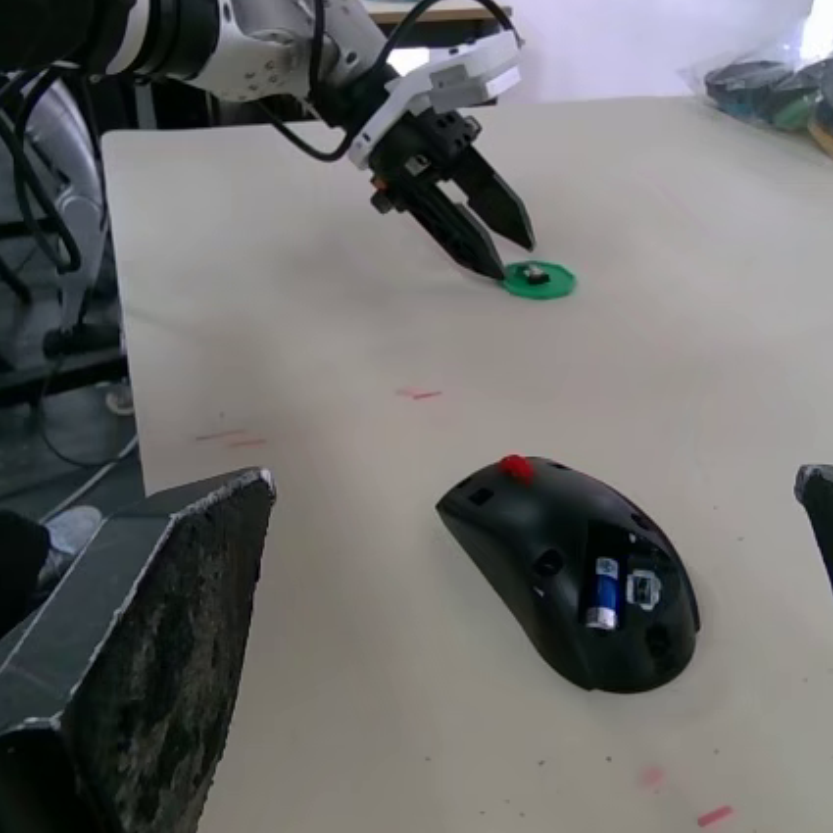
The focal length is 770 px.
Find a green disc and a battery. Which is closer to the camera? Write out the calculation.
Green disc: pixel (526, 283), depth ≈ 46.3 cm
Battery: pixel (604, 614), depth ≈ 24.2 cm
Compare the depths: 24.2 < 46.3
Answer: battery
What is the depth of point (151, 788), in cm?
6.5
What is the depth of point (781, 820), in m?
0.21
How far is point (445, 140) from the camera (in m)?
0.44
